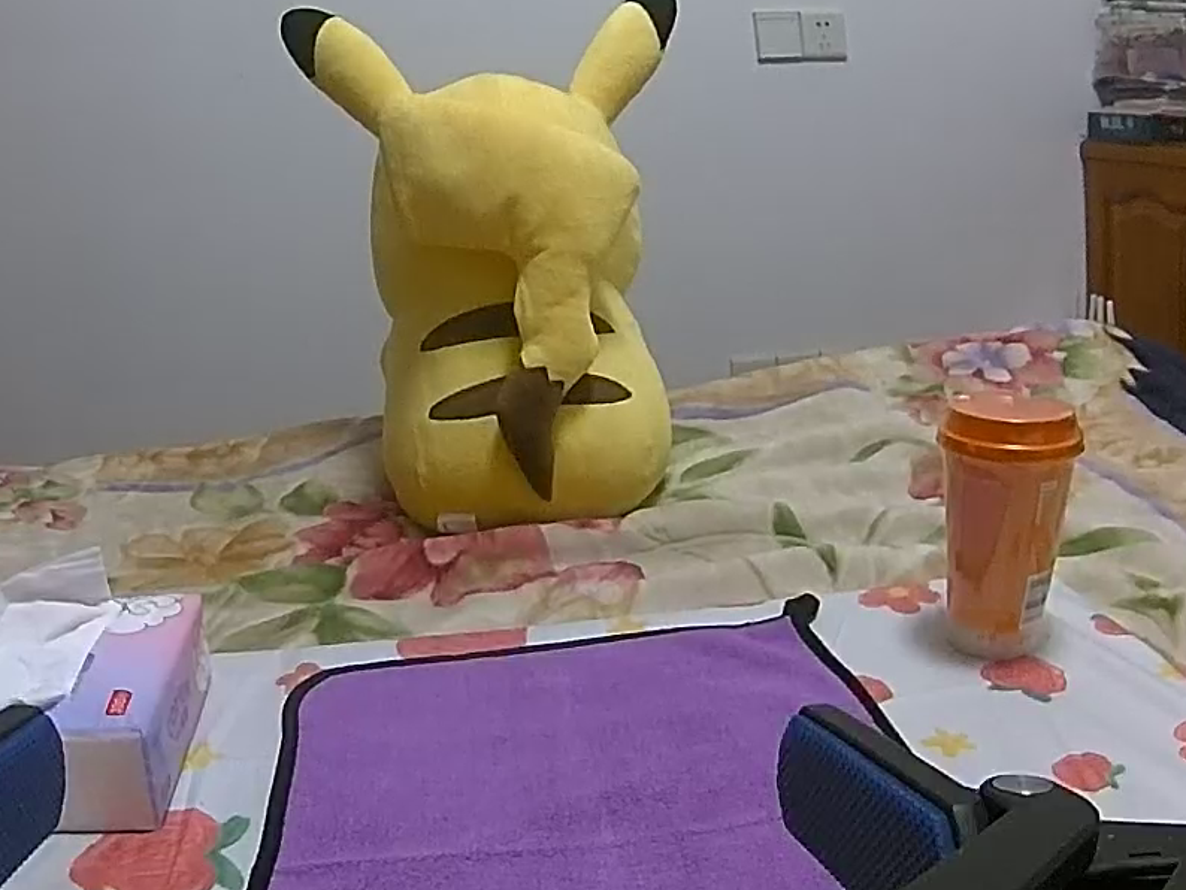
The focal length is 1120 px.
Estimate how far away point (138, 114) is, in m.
1.720
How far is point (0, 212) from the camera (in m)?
1.748
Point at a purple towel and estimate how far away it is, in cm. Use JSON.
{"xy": [505, 810], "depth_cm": 46.3}
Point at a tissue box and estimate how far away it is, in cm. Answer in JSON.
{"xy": [132, 716], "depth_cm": 46.6}
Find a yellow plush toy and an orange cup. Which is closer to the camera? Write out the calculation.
Yellow plush toy: at (505, 230), depth ≈ 79.0 cm
Orange cup: at (1011, 445), depth ≈ 50.4 cm
Depths: 50.4 < 79.0
Closer: orange cup
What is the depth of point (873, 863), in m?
0.111
